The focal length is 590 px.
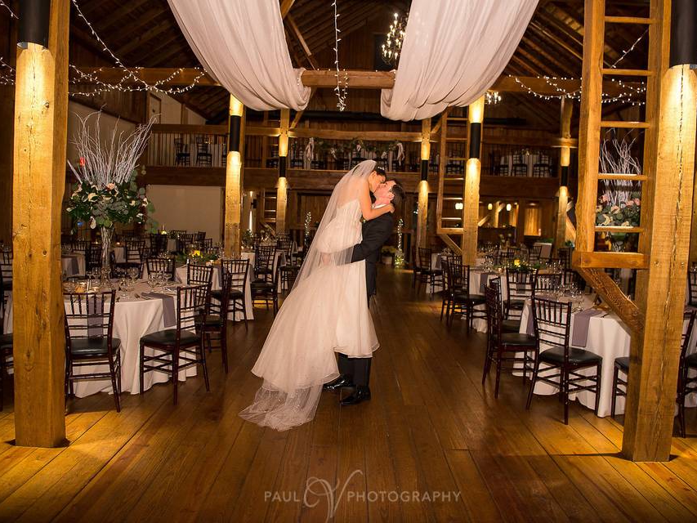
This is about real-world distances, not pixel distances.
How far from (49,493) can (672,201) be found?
12.4ft

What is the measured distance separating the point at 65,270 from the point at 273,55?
545cm

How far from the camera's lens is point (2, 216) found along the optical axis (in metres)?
11.7

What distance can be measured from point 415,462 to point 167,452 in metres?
1.50

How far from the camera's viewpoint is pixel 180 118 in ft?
64.7

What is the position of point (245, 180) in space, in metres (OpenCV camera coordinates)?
(-3.02, -2.39, 17.52)

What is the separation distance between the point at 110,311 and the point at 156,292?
41.5 inches

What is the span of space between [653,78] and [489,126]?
1774 centimetres

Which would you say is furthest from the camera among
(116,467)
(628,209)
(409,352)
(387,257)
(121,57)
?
(387,257)

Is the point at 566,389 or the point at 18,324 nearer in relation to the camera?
the point at 18,324

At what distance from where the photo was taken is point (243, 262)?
7.44m

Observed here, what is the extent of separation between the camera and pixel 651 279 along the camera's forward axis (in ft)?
11.4

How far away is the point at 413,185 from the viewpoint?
17380 mm

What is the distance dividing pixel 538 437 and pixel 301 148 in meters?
15.3

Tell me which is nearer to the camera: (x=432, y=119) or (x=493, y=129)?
(x=432, y=119)

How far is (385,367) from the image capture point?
19.0 ft

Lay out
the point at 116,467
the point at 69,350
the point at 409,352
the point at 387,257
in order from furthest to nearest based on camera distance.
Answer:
1. the point at 387,257
2. the point at 409,352
3. the point at 69,350
4. the point at 116,467

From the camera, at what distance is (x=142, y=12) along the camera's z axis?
13.6 m

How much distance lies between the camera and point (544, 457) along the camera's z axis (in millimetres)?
3684

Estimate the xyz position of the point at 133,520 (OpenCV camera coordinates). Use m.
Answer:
(-1.01, 1.22, 2.82)

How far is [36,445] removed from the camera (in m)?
3.61

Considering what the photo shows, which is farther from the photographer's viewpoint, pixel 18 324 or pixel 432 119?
pixel 432 119

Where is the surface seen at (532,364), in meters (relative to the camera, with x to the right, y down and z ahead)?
(1.75, 0.98, 5.60)
